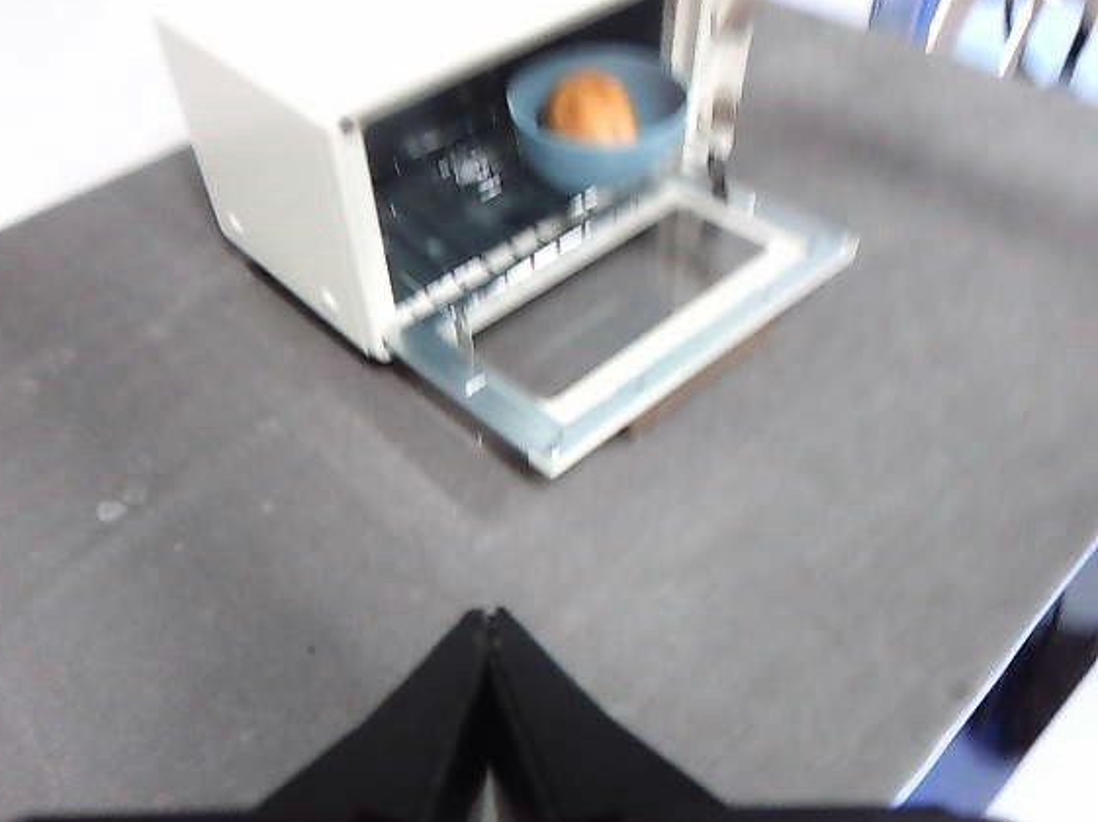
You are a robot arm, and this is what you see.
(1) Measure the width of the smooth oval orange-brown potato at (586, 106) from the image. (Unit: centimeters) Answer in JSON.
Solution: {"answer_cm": 5.9}
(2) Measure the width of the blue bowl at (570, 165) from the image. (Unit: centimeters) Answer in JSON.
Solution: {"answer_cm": 12.3}
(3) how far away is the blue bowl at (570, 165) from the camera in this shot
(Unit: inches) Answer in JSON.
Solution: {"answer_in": 24.6}
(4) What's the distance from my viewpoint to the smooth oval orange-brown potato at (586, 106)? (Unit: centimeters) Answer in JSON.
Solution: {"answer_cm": 62.0}
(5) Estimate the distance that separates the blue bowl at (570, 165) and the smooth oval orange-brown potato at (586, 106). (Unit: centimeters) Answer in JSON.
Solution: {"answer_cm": 4.1}
